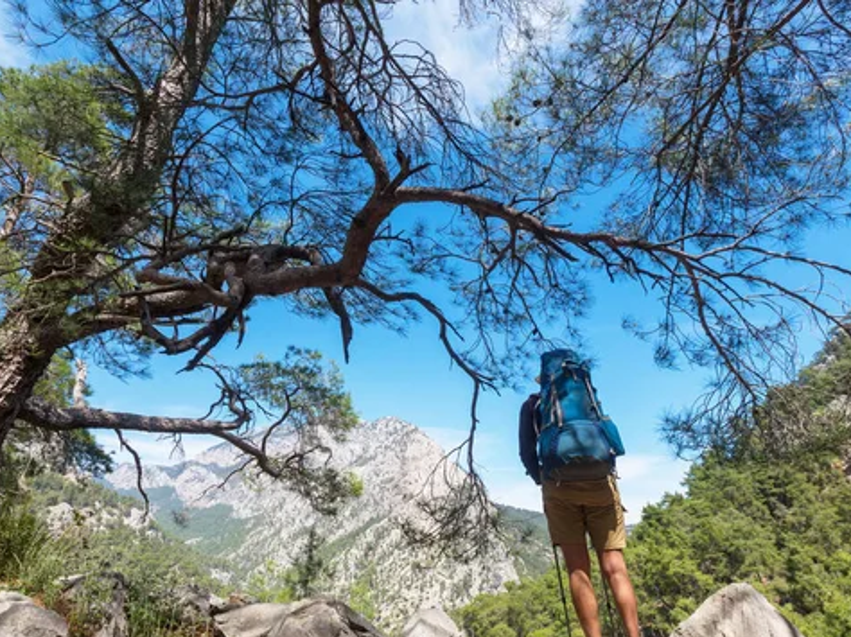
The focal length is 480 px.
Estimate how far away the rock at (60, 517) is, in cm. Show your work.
Edges: (44, 520), (81, 520)
Real size ≈ 24.0 cm
Apparent size = 81 − 44 = 37 px
Distance from the camera = focal length × real size / apparent size = 480 × 24.0 / 37 = 311.4 cm
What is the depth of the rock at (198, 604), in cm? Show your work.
Edges: (178, 588), (223, 610)
Real size ≈ 26.7 cm
Apparent size = √((223 − 178)² + (610 − 588)²) = 50 px
Distance from the camera = focal length × real size / apparent size = 480 × 26.7 / 50 = 256.3 cm
